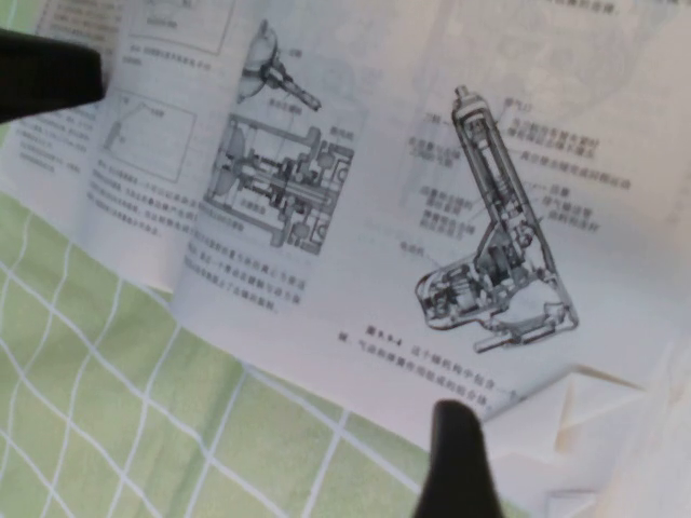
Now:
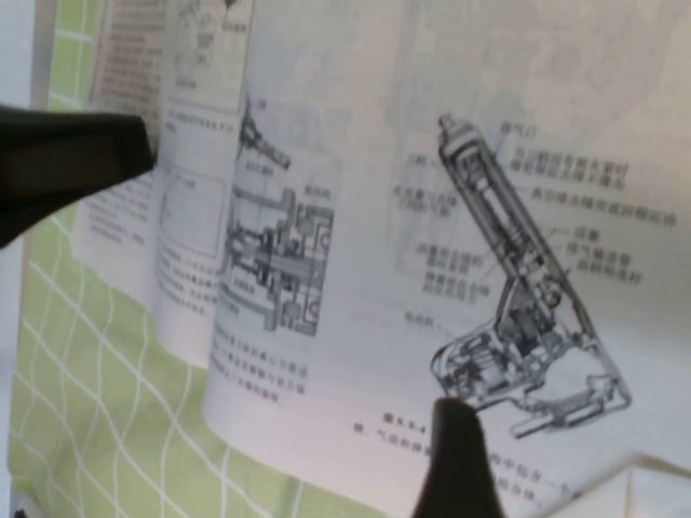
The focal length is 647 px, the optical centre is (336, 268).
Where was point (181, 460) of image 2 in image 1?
[97, 387]
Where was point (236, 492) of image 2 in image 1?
[158, 411]
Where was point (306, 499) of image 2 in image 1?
[234, 409]
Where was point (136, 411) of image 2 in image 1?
[45, 344]
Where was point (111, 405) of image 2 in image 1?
[14, 339]
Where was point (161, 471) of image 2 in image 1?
[70, 399]
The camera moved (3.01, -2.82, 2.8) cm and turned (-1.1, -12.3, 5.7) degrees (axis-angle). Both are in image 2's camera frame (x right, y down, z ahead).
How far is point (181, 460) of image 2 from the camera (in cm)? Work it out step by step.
Match in image 1: (97, 387)
Lens distortion: small
Without the rotation = (97, 387) rotated by (1.1, 12.3, -5.7) degrees = (257, 384)
Parallax in x = 257 - 181 = 76 px
Pixels from centre = 257 - 336 = -79 px
Depth = (focal length * move right - pixels from centre * move ahead) / parallax = (647 * 3.01 - (-79) * 2.8) / 76 = (1947.47 - (-221.2)) / 76 = 2168.67 / 76 = 28.5 cm
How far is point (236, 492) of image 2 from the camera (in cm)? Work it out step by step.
Match in image 1: (158, 411)
Lens distortion: small
Without the rotation = (158, 411) rotated by (1.1, 12.3, -5.7) degrees = (315, 403)
Parallax in y = 403 - 492 = -89 px
Pixels from centre = 403 - 268 = 135 px
Depth = (focal length * move down - pixels from centre * move ahead) / parallax = (647 * (-2.82) - 135 * 2.8) / (-89) = (-1824.54 - 378) / (-89) = -2202.54 / (-89) = 24.7 cm
